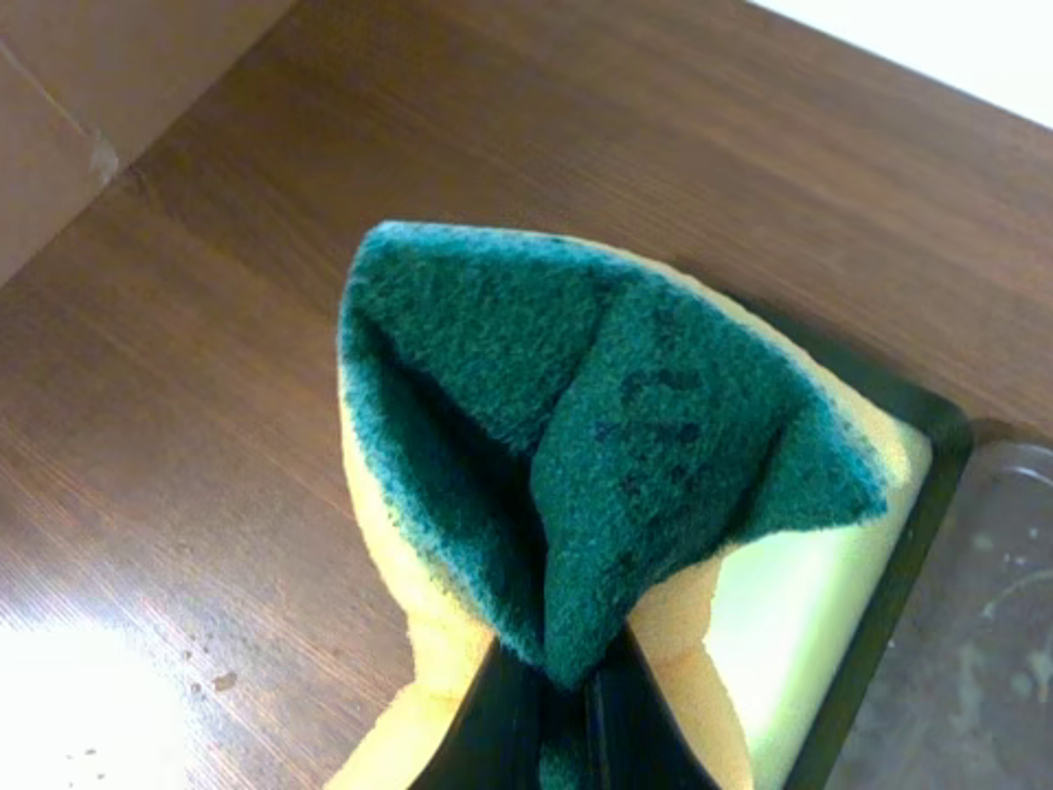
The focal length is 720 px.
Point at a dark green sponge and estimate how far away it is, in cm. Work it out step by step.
Pixel: (597, 435)
Edges: (393, 503), (723, 316)
Span in the image = √((723 - 393)² + (503 - 316)²) = 379 px
Physical span ≈ 4.5 cm
Depth = focal length · physical span / span in the image = 720 · 4.5 / 379 = 8.5 cm
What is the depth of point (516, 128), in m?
0.564
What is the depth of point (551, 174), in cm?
54.6
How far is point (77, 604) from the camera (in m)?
0.438
